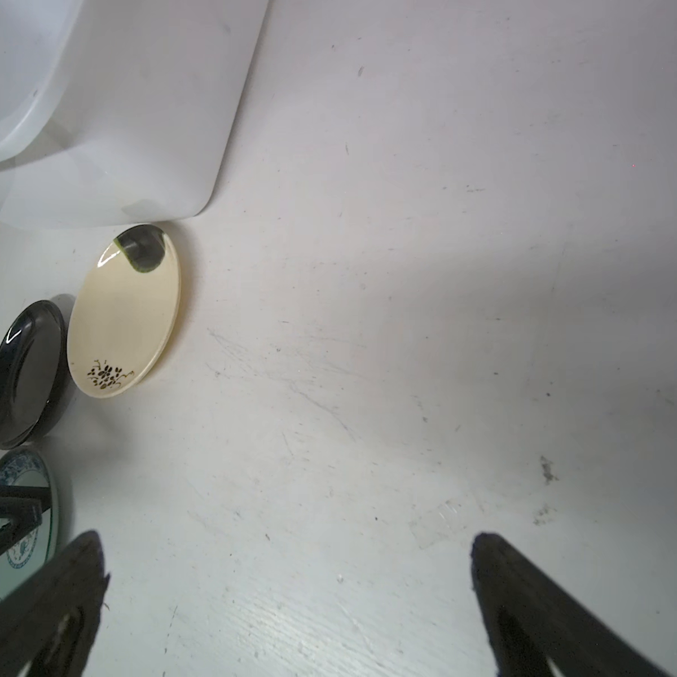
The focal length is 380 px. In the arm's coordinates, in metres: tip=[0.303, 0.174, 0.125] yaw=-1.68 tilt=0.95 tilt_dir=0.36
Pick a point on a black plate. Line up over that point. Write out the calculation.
Black plate: at (30, 372)
Where the gripper would land: (407, 515)
Gap right in the image ≈ -0.399 m
Gap up in the image ≈ 0.125 m
Image right, in the arm's axes = (cos(yaw), sin(yaw)) = (cos(-1.68), sin(-1.68)) = (-0.109, -0.994)
Image up, in the arm's axes = (-sin(yaw), cos(yaw)) = (0.994, -0.109)
Move = gap right · image right + gap up · image up = -0.399 · (-0.109, -0.994) + 0.125 · (0.994, -0.109) = (0.168, 0.383) m
Goal = tip + move = (0.303, 0.174) + (0.168, 0.383) = (0.471, 0.557) m
Distance to move = √(0.168² + 0.383²) = 0.418 m
Lined up to begin with (within 0.02 m)? 0.418 ≥ 0.02, so no
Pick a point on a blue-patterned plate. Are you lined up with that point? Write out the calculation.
Blue-patterned plate: at (19, 469)
Where the gripper would land: (407, 515)
Gap right in the image ≈ -0.367 m
Gap up in the image ≈ 0.028 m
Image right, in the arm's axes = (cos(yaw), sin(yaw)) = (cos(-1.68), sin(-1.68)) = (-0.109, -0.994)
Image up, in the arm's axes = (-sin(yaw), cos(yaw)) = (0.994, -0.109)
Move = gap right · image right + gap up · image up = -0.367 · (-0.109, -0.994) + 0.028 · (0.994, -0.109) = (0.068, 0.362) m
Goal = tip + move = (0.303, 0.174) + (0.068, 0.362) = (0.371, 0.536) m
Distance to move = √(0.068² + 0.362²) = 0.368 m
Lined up (within 0.02 m)? 0.368 ≥ 0.02, so no
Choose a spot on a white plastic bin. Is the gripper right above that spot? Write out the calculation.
White plastic bin: at (68, 123)
Where the gripper would land: (407, 515)
Gap right in the image ≈ -0.141 m
Gap up in the image ≈ 0.204 m
Image right, in the arm's axes = (cos(yaw), sin(yaw)) = (cos(-1.68), sin(-1.68)) = (-0.109, -0.994)
Image up, in the arm's axes = (-sin(yaw), cos(yaw)) = (0.994, -0.109)
Move = gap right · image right + gap up · image up = -0.141 · (-0.109, -0.994) + 0.204 · (0.994, -0.109) = (0.218, 0.118) m
Goal = tip + move = (0.303, 0.174) + (0.218, 0.118) = (0.521, 0.292) m
Distance to move = √(0.218² + 0.118²) = 0.248 m
Lined up (within 0.02 m)? 0.248 ≥ 0.02, so no
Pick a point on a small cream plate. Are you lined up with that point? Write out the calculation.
Small cream plate: at (128, 294)
Where the gripper would land: (407, 515)
Gap right in the image ≈ -0.241 m
Gap up in the image ≈ 0.174 m
Image right, in the arm's axes = (cos(yaw), sin(yaw)) = (cos(-1.68), sin(-1.68)) = (-0.109, -0.994)
Image up, in the arm's axes = (-sin(yaw), cos(yaw)) = (0.994, -0.109)
Move = gap right · image right + gap up · image up = -0.241 · (-0.109, -0.994) + 0.174 · (0.994, -0.109) = (0.199, 0.221) m
Goal = tip + move = (0.303, 0.174) + (0.199, 0.221) = (0.502, 0.395) m
Distance to move = √(0.199² + 0.221²) = 0.297 m
Lined up (within 0.02 m)? 0.297 ≥ 0.02, so no
